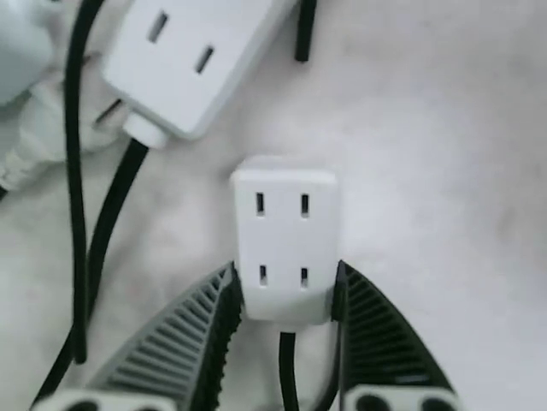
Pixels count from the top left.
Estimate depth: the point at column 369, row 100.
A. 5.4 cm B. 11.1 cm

B

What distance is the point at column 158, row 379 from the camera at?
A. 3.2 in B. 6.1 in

A

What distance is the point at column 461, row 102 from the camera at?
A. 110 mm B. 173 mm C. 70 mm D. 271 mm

A

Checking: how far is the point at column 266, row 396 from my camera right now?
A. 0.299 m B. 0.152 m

B

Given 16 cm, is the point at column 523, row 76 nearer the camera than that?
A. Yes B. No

A

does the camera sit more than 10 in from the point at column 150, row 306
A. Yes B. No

B

